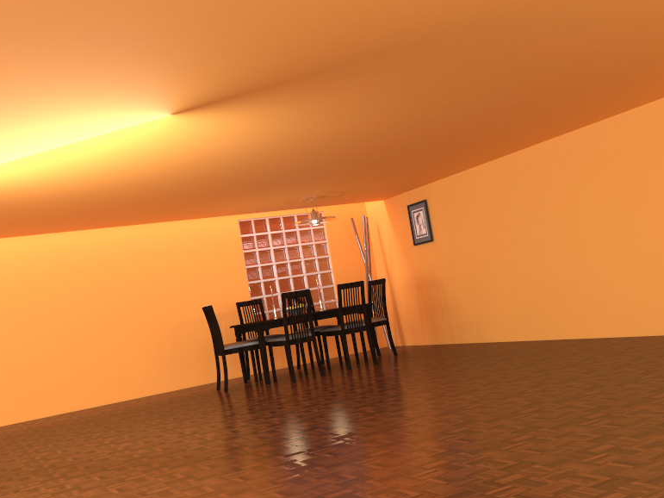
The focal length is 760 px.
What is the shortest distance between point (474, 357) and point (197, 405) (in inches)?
91.8

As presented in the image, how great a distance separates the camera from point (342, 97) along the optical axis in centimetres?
405

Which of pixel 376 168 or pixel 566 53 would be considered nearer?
pixel 566 53

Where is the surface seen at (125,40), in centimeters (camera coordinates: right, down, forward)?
(-74, -75, 276)

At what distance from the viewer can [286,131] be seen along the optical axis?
181 inches

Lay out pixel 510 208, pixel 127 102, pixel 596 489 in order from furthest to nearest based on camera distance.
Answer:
pixel 510 208 → pixel 127 102 → pixel 596 489

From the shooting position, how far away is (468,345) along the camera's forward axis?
7.62m

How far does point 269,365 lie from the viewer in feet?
27.8

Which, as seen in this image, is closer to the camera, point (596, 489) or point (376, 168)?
point (596, 489)

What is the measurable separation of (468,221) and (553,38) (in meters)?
4.08

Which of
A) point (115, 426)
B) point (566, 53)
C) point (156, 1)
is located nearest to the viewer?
point (156, 1)

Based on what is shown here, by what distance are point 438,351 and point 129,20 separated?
18.1 feet

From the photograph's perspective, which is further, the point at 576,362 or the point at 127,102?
the point at 576,362

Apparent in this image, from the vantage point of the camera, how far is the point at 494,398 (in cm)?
413

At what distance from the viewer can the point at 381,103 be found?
432 cm

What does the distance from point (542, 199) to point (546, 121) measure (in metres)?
1.17

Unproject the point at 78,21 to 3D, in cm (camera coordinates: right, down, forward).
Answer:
(-84, -75, 254)

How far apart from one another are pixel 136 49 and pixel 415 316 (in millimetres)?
6187

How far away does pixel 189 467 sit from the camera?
142 inches

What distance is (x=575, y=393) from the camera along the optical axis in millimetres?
3878

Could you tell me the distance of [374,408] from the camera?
4.47 m

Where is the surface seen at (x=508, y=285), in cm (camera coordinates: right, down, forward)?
(166, 35, 720)

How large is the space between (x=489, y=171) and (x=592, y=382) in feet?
11.4
